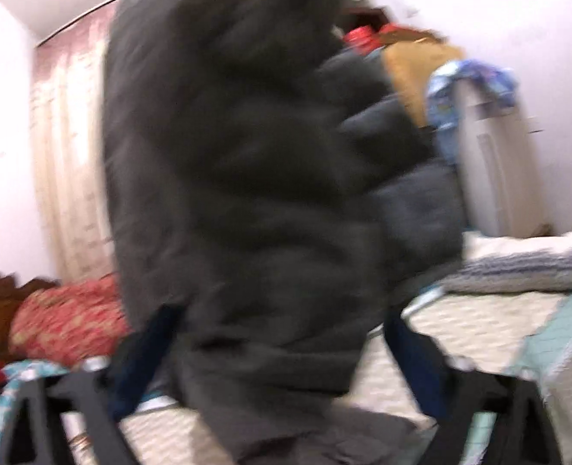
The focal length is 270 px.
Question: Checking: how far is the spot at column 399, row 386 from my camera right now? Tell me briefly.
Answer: The spot at column 399, row 386 sits about 12.7 in away.

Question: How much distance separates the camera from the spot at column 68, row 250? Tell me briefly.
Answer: I'd say 47.8 in.

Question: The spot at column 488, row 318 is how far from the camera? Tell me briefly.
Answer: 14.3 in from the camera.

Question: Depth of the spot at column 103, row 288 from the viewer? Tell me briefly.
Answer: I'd say 39.4 in.

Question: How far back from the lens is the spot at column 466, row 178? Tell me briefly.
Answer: 33.5 in, roughly.

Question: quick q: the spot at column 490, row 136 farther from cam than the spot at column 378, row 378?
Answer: Yes

